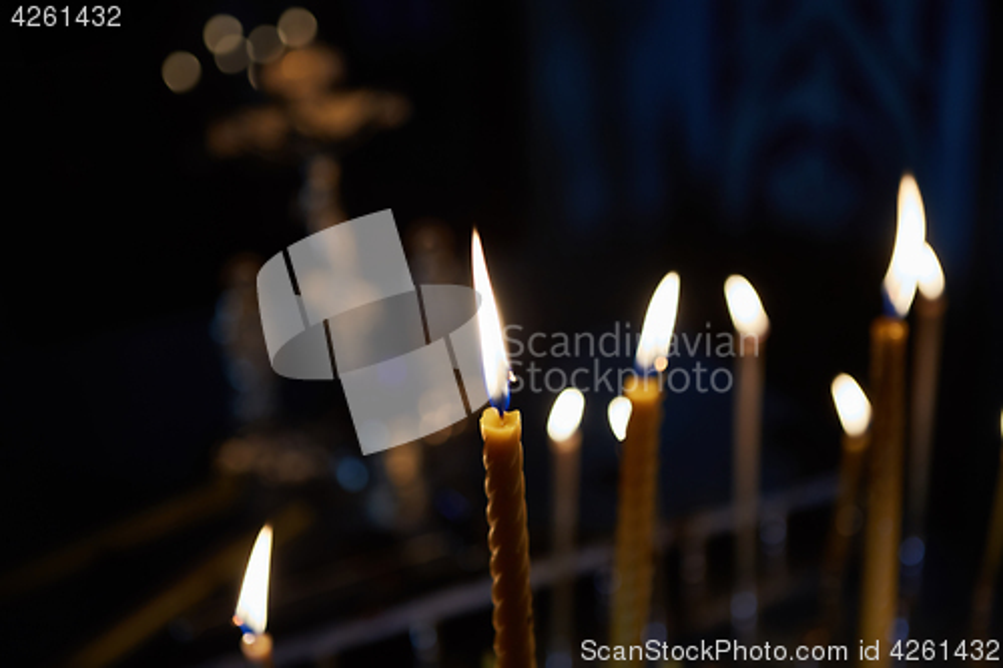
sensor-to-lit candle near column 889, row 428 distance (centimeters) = 26.4
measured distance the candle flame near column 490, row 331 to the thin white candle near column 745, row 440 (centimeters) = 20.6
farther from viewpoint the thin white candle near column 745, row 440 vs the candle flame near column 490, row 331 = thin white candle
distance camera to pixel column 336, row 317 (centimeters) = 52.4
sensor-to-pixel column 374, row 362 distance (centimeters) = 54.1
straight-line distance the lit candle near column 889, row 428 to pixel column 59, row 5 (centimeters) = 36.0
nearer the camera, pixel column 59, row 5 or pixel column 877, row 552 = pixel column 877, row 552
